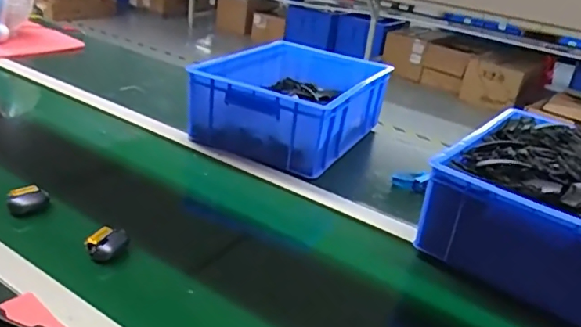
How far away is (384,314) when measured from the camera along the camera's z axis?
832mm

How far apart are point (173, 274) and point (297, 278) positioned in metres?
0.300

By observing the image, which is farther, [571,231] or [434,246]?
[434,246]

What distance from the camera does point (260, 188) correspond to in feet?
3.194

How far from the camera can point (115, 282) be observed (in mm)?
701

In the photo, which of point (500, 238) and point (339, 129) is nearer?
point (500, 238)

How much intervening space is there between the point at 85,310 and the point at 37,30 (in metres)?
1.051

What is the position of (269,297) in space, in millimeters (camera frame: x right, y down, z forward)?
(-37, 239, 940)

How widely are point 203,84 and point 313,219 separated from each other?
12.44 inches

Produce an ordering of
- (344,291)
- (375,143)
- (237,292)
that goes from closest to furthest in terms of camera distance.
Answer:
(344,291) < (237,292) < (375,143)

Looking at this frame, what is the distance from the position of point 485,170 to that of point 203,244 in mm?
544

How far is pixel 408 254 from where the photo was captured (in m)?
0.803

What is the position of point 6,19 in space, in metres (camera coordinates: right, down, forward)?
(-0.745, -0.379, 1.386)

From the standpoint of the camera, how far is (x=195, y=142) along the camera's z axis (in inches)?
40.66

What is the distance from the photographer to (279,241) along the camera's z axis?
947 millimetres

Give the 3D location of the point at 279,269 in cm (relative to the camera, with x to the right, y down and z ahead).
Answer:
(-1.9, 18.9, 93.9)

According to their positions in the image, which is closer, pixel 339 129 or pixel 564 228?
pixel 564 228

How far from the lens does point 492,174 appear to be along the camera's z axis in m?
0.715

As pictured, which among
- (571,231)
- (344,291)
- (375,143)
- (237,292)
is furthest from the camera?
(375,143)

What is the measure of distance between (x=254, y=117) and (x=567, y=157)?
0.500 meters

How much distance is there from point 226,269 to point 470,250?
0.458m

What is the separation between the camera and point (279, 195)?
37.86 inches

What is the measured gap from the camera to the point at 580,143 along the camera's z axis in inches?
31.57
